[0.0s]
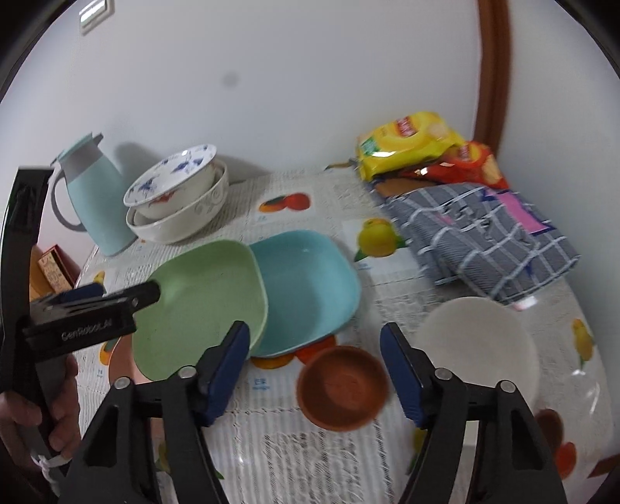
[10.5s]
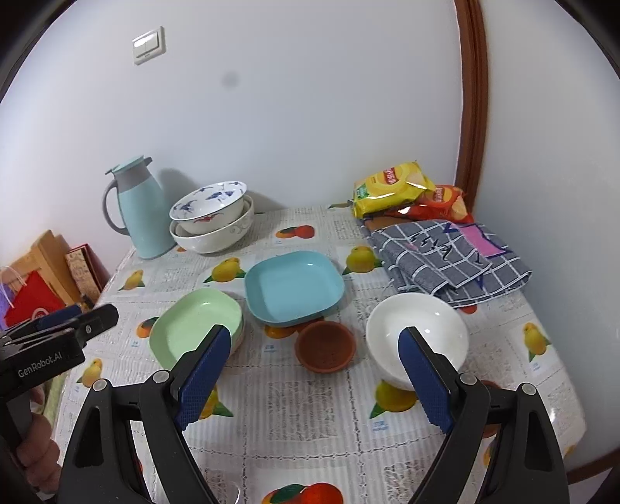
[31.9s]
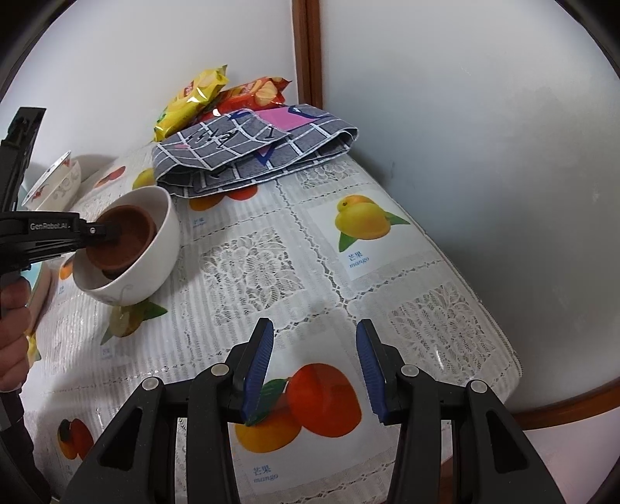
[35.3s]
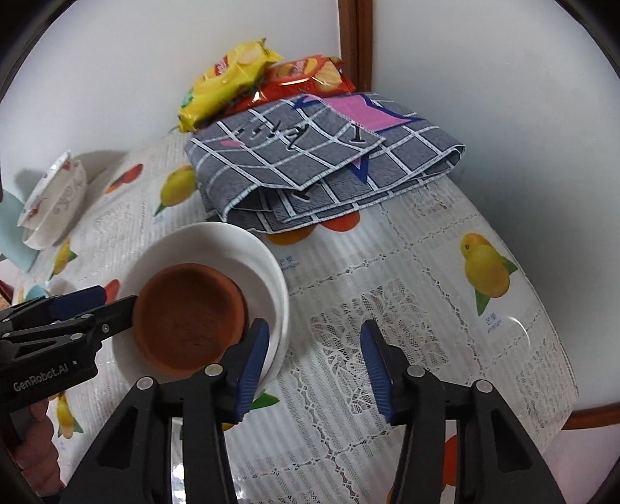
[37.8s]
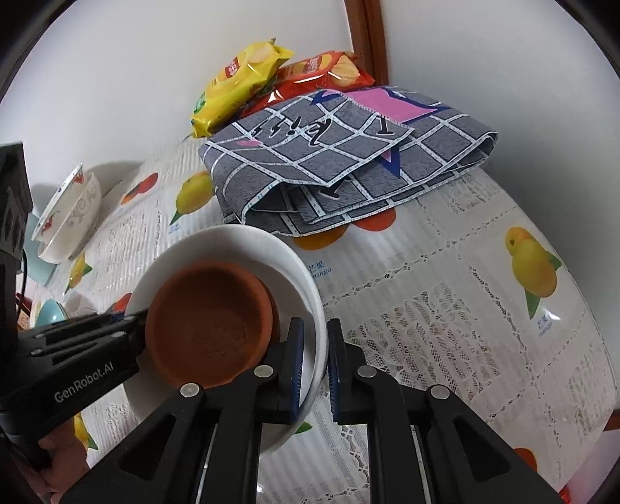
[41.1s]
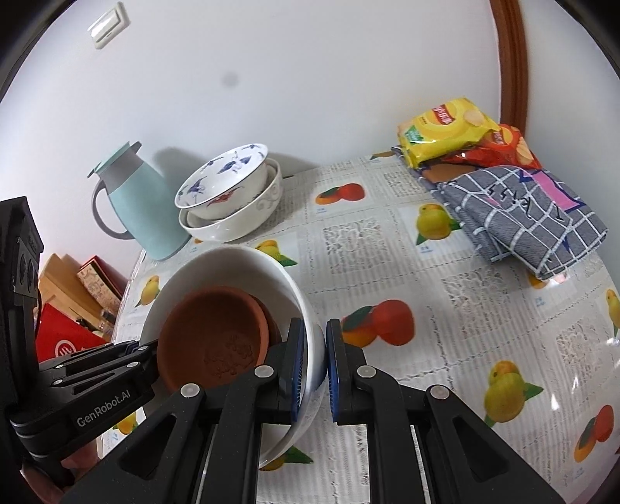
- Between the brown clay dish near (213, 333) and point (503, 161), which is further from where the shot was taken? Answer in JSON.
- {"value": "point (503, 161)"}
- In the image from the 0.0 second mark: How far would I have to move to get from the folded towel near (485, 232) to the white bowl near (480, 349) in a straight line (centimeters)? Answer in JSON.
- {"value_cm": 15.8}
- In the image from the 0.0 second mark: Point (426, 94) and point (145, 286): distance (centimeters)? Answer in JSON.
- {"value_cm": 56.7}
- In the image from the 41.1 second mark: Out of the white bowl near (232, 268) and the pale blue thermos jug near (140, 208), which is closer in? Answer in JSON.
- {"value": "white bowl"}
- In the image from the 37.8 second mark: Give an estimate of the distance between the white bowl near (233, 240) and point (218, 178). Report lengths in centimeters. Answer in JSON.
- {"value_cm": 7.2}
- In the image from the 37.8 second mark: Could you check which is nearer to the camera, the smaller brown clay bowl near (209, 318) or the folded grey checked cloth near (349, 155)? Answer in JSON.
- {"value": "smaller brown clay bowl"}
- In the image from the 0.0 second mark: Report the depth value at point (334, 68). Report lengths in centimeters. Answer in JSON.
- {"value_cm": 32.4}
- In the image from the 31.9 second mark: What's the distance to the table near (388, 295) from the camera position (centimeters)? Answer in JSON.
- {"value_cm": 17.2}
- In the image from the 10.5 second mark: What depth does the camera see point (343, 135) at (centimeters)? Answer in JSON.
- {"value_cm": 50.7}
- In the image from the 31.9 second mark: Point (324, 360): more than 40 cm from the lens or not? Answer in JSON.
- {"value": false}
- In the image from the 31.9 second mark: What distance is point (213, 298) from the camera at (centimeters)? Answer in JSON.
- {"value_cm": 18.1}
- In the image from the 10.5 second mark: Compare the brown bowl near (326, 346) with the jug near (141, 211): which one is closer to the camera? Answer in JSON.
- {"value": "brown bowl"}
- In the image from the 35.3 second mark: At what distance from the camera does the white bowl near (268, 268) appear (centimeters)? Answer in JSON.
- {"value_cm": 12.9}
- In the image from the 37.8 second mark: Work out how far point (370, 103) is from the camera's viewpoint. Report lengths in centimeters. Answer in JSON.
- {"value_cm": 20.8}
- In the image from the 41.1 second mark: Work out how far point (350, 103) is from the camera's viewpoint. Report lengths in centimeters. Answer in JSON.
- {"value_cm": 38.1}
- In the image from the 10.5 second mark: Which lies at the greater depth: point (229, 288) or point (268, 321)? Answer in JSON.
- {"value": "point (229, 288)"}
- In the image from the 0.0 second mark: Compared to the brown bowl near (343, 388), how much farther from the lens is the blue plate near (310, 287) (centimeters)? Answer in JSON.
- {"value_cm": 7.6}
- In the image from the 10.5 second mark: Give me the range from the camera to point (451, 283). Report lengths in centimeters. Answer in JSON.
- {"value_cm": 31.0}
